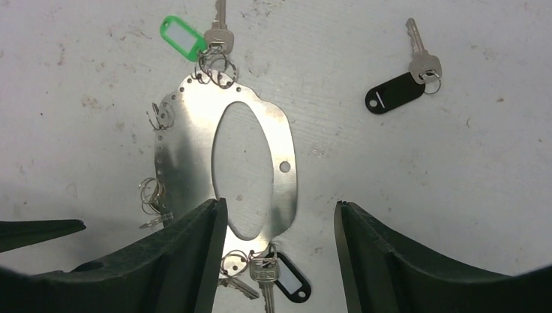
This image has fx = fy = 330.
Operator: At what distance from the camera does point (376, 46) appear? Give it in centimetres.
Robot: 25.9 cm
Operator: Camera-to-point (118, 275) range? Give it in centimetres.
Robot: 5.9 cm
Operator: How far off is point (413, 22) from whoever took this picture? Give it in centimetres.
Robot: 25.4 cm
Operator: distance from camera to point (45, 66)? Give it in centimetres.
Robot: 30.0 cm
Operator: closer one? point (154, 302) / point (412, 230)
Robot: Point (154, 302)
